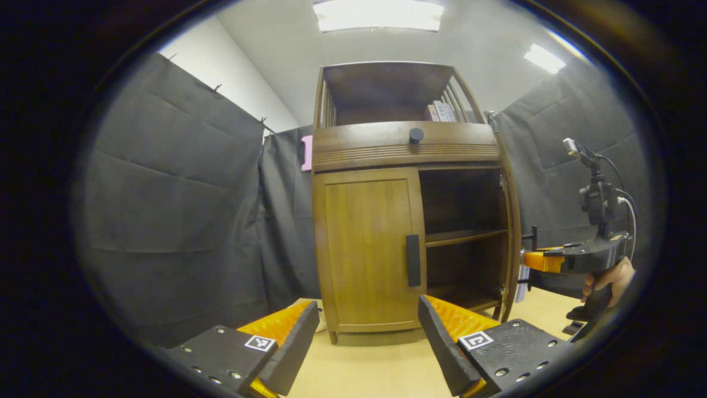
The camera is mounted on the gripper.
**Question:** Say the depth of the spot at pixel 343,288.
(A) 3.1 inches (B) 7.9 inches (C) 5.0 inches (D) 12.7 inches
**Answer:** D

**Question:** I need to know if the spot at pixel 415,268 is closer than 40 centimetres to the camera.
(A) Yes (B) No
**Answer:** A

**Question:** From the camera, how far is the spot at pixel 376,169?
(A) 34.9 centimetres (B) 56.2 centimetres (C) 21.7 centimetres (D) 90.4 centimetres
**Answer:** A

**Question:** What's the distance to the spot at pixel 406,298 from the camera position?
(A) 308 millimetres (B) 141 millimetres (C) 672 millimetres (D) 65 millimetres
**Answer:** A

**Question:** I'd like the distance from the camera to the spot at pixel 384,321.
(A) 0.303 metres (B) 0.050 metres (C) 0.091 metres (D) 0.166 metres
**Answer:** A

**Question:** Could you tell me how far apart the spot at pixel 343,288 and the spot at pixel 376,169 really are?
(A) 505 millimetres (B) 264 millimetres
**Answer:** B

